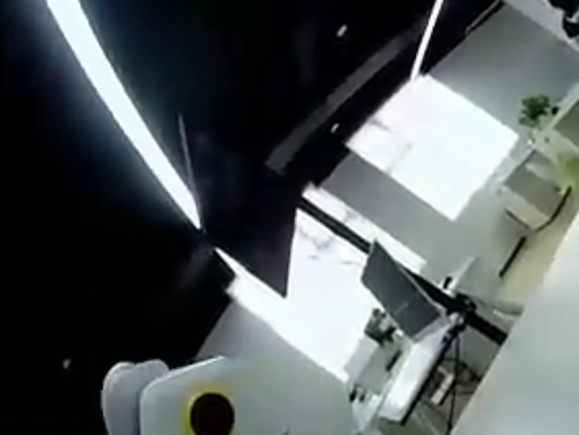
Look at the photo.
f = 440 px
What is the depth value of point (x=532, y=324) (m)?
0.70
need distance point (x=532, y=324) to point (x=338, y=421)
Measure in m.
3.85
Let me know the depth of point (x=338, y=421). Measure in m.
4.07
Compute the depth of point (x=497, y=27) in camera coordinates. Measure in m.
5.12
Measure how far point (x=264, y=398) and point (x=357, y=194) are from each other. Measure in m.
4.85
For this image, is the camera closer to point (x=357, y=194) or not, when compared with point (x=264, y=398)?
no
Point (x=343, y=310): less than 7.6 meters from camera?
yes
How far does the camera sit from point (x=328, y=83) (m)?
4.20
